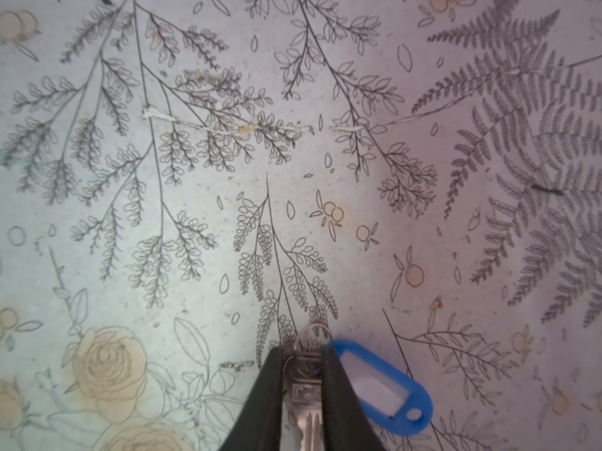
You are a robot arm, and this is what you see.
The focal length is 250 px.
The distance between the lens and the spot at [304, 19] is 0.10 m.
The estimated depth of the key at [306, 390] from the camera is 0.10 m.
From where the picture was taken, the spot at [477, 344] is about 0.11 m away.
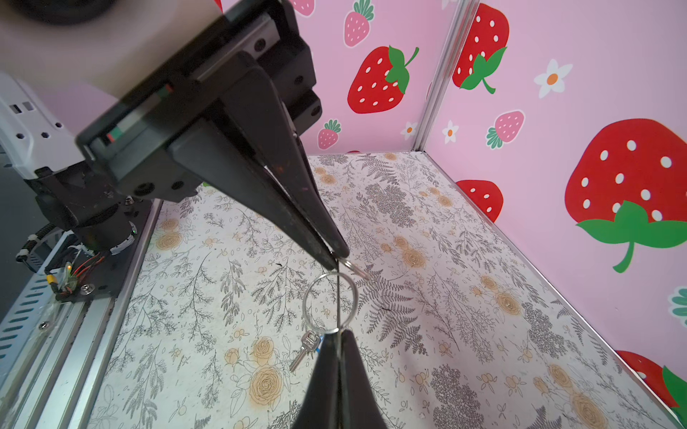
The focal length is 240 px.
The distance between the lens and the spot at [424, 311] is 0.39 m.
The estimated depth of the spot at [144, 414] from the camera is 0.27 m.
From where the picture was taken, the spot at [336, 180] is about 0.62 m away.
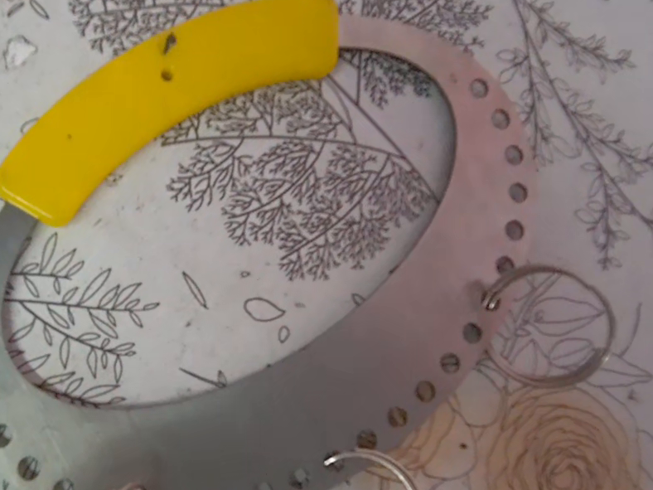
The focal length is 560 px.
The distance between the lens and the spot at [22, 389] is 0.09 m.
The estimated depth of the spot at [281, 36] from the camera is 0.13 m.
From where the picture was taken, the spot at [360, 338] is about 0.13 m away.
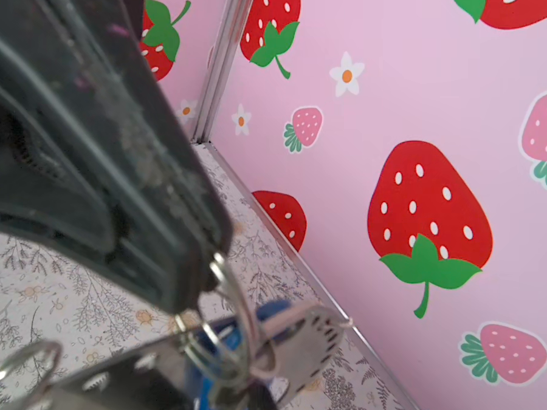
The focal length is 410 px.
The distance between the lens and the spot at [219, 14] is 0.78 m.
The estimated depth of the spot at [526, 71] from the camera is 0.48 m.
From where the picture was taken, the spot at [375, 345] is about 0.67 m away.
